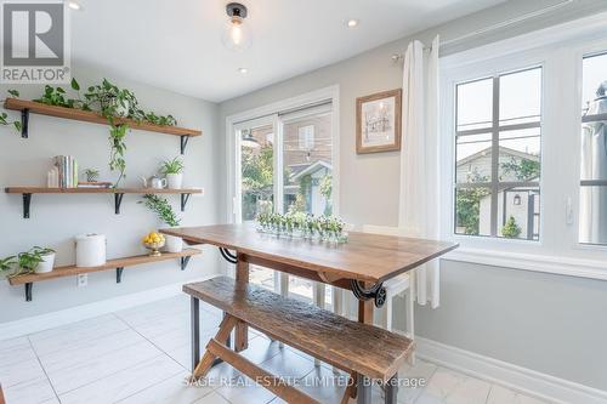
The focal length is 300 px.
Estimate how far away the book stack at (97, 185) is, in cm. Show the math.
Opposite edges: (77, 184), (112, 184)
Real span ~ 33.3 cm
Span in the image = 112 - 77 = 35 px
Distance from the camera = focal length * real span / span in the image = 300 * 33.3 / 35 = 285.4 cm
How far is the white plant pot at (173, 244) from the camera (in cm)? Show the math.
Opposite edges: (164, 243), (183, 243)
Real span ~ 22.0 cm
Span in the image = 183 - 164 = 19 px
Distance from the camera = focal length * real span / span in the image = 300 * 22.0 / 19 = 347.4 cm
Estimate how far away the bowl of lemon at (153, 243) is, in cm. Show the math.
Opposite edges: (153, 231), (153, 255)
Real span ~ 26.8 cm
Span in the image = 255 - 231 = 24 px
Distance from the camera = focal length * real span / span in the image = 300 * 26.8 / 24 = 335.0 cm
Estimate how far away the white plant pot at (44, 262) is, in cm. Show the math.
Opposite edges: (45, 253), (45, 273)
Real span ~ 16.5 cm
Span in the image = 273 - 253 = 20 px
Distance from the camera = focal length * real span / span in the image = 300 * 16.5 / 20 = 247.5 cm
